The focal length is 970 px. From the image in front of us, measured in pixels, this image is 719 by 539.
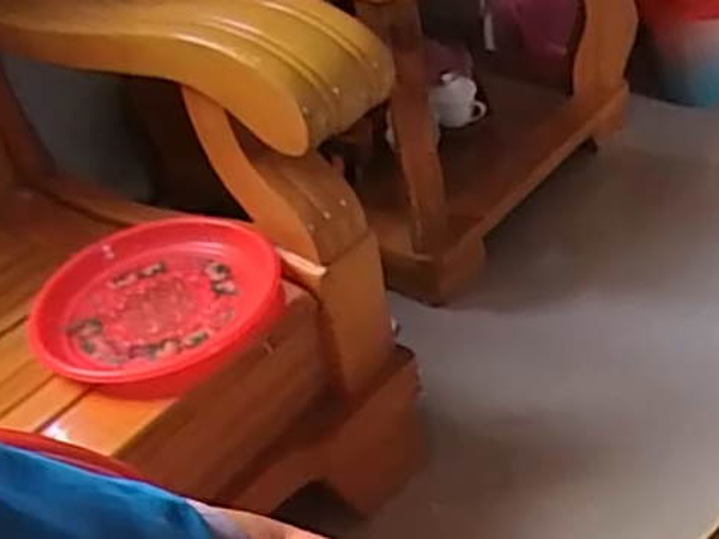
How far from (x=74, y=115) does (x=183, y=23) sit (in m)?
0.86

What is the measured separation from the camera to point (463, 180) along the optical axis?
154.8cm

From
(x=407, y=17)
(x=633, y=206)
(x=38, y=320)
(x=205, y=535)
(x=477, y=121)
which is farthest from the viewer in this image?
(x=633, y=206)

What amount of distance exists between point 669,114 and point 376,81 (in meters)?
0.96

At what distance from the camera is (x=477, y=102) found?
1.46 metres

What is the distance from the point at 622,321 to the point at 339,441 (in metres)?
0.52

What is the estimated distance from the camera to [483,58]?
1.60 meters

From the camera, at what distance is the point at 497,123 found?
1.51 m

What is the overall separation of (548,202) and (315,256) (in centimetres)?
86.3

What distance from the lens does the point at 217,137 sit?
0.90 m

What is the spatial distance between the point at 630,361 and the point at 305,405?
531 mm

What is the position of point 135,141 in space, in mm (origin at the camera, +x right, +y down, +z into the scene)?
(-371, -212, 1614)

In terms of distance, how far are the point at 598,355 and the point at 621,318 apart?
62 millimetres

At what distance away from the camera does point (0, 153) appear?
4.067 ft

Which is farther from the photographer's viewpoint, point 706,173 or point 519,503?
point 706,173

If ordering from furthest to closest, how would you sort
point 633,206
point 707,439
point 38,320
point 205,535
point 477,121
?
1. point 633,206
2. point 477,121
3. point 707,439
4. point 38,320
5. point 205,535

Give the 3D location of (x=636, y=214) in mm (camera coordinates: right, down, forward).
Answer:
(484, -97, 1677)

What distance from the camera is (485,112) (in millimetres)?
1481

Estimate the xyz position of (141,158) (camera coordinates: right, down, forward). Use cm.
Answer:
(-36.5, -18.7, 163.4)

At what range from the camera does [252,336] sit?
83.5cm

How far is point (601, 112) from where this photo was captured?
1441 millimetres

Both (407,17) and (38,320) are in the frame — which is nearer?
(38,320)

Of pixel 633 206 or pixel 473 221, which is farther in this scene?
pixel 633 206
